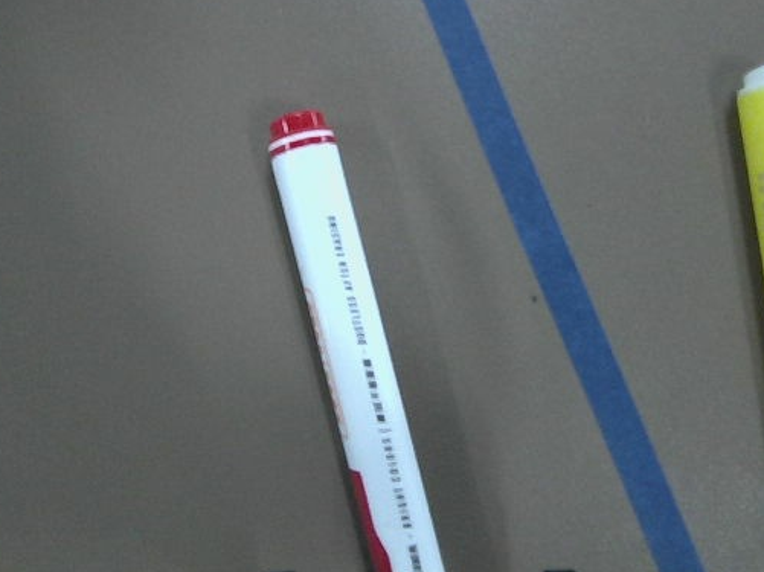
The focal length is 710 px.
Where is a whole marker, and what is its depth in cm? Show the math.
Pixel: (395, 520)
Edges: (322, 362), (387, 346)
Apparent span = √((387 - 322)² + (362 - 346)²) = 67 px
Real span ≈ 1.5 cm
Depth = focal length · real span / apparent span = 710 · 1.5 / 67 = 15.9 cm
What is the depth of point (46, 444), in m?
0.157
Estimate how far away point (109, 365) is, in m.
0.159
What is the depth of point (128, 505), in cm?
15.7
